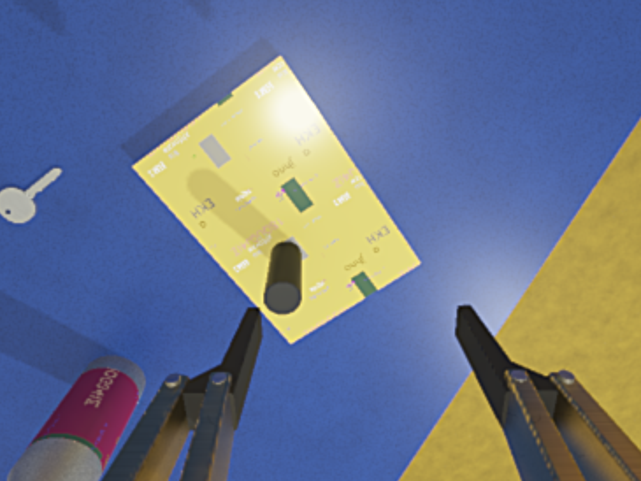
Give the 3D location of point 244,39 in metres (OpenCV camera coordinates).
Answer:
(-0.050, -0.136, 0.251)

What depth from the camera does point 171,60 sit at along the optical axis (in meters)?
0.255

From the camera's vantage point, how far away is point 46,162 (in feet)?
0.917

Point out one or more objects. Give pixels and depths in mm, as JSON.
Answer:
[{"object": "bottle", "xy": [69, 453], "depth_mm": 270}, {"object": "key", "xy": [21, 199], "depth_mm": 287}, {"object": "cylinder", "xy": [283, 279], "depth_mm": 244}, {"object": "book", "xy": [278, 193], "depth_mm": 283}]

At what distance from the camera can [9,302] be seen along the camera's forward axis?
32.5 cm

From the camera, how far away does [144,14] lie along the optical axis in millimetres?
243

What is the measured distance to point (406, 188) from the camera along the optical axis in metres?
0.300

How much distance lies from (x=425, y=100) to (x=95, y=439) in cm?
33.6

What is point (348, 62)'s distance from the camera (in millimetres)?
260

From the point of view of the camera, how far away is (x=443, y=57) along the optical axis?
0.261 m

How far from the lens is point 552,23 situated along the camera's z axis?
0.836ft

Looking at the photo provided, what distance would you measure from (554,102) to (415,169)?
0.367 ft

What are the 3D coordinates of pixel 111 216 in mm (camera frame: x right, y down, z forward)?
(-159, -20, 298)
